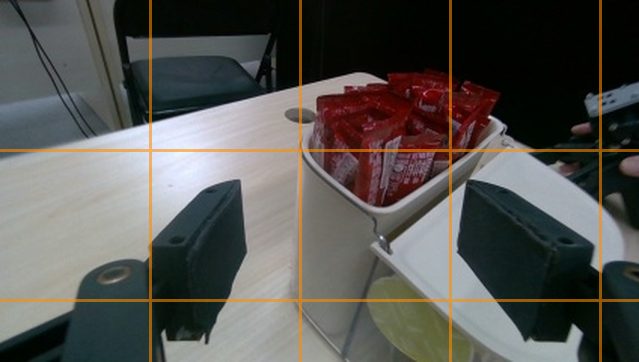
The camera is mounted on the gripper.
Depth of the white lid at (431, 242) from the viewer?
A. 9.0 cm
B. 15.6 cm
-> B.
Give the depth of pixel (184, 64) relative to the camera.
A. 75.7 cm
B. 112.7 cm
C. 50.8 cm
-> B.
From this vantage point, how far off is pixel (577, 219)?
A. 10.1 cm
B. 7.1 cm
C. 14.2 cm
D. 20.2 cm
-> D.
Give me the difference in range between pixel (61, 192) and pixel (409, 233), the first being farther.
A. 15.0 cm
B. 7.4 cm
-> A.
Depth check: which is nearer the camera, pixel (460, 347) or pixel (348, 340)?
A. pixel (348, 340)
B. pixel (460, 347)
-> B.
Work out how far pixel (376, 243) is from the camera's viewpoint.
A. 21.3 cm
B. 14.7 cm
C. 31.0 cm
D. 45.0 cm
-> B.
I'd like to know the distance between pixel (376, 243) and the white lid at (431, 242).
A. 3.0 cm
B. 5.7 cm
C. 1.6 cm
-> A.
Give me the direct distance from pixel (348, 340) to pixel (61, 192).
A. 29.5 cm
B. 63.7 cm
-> A.
